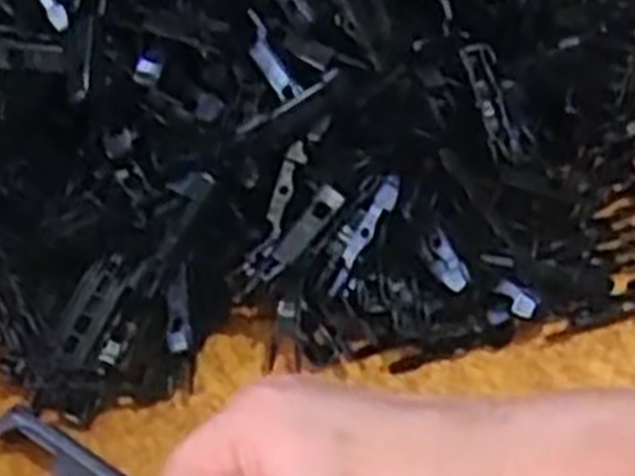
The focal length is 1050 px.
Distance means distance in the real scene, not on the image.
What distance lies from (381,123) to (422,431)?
0.624 feet

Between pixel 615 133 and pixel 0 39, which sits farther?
pixel 615 133

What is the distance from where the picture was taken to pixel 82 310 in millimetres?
441

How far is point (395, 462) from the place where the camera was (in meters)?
0.309

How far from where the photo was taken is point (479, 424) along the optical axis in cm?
31.4

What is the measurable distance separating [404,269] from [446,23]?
12.1 cm

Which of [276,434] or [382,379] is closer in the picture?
[276,434]

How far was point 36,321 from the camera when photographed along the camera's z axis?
0.431 m

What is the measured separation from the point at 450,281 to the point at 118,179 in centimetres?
15.0

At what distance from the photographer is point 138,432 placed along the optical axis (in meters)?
0.424

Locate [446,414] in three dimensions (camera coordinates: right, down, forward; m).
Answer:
(0.039, 0.054, 0.319)

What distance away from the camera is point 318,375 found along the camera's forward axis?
17.24 inches

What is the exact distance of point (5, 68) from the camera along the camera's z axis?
0.453 metres

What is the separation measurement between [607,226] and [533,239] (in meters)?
0.045

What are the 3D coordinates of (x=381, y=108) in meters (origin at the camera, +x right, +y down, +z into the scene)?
(0.029, -0.058, 0.474)

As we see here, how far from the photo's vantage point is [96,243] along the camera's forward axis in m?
0.462

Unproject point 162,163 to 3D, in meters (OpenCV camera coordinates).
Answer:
(-0.067, -0.032, 0.449)

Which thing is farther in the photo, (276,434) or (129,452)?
(129,452)

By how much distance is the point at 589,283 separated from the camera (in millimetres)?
458

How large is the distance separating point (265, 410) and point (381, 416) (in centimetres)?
3.7

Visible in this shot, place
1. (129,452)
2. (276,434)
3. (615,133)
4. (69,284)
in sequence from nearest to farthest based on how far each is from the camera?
1. (276,434)
2. (129,452)
3. (69,284)
4. (615,133)

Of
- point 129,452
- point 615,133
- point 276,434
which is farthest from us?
point 615,133

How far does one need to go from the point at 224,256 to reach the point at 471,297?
0.350 ft
